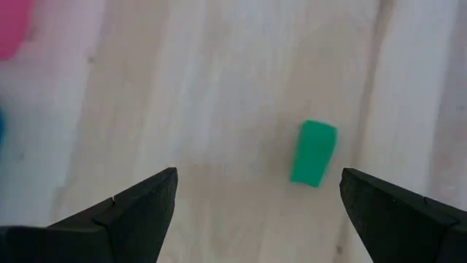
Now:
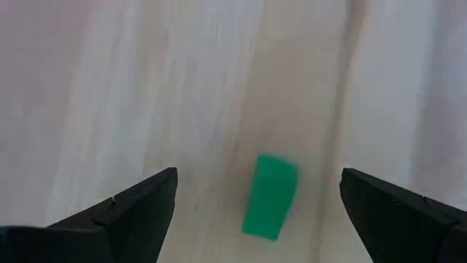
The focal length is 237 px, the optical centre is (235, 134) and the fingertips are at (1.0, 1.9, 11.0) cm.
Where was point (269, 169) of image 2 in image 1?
[311, 132]
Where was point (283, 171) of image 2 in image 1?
[323, 133]
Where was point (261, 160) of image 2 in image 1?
[305, 125]
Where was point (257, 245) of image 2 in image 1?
[302, 190]
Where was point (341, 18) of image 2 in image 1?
[371, 14]
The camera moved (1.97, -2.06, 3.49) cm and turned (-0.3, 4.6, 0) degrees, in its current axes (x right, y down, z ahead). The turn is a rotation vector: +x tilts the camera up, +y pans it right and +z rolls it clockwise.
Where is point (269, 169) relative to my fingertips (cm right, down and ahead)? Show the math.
Same point in image 1: (311, 132)
Lens distortion: small
Corrected for the turn = (311, 132) rotated by (0.3, -4.6, 0) degrees = (291, 131)
Parallax in y = 131 - 169 = -38 px
Pixels from centre = 131 - 134 = -3 px
Depth = (focal length * move down - pixels from centre * move ahead) / parallax = (237 * (-2.06) - (-3) * 3.49) / (-38) = (-488.22 - (-10.47)) / (-38) = -477.75 / (-38) = 12.6 cm
Right of the camera = (x - centre x) * depth / focal length = (269 - 235) * 12.6 / 237 = 1.8 cm
Down from the camera = (y - centre y) * depth / focal length = (169 - 134) * 12.6 / 237 = 1.9 cm
From the fingertips = (right, down, depth) - fingertips = (1.8, 1.9, 12.6) - (1.0, 1.9, 11.0) = (0.8, 0.0, 1.6) cm
Is that point where the fingertips would close? no
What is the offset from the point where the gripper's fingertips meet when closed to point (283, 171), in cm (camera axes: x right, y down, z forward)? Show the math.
Same point in image 1: (323, 133)
Lens distortion: small
Corrected for the turn = (323, 133) rotated by (0.3, -4.6, 0) degrees = (302, 132)
Parallax in y = 132 - 171 = -39 px
Pixels from centre = 132 - 134 = -2 px
Depth = (focal length * move down - pixels from centre * move ahead) / parallax = (237 * (-2.06) - (-2) * 3.49) / (-39) = (-488.22 - (-6.98)) / (-39) = -481.24 / (-39) = 12.3 cm
Right of the camera = (x - centre x) * depth / focal length = (283 - 235) * 12.3 / 237 = 2.5 cm
Down from the camera = (y - centre y) * depth / focal length = (171 - 134) * 12.3 / 237 = 1.9 cm
From the fingertips = (right, down, depth) - fingertips = (2.5, 1.9, 12.3) - (1.0, 1.9, 11.0) = (1.5, 0.0, 1.3) cm
Is that point where the fingertips would close? maybe
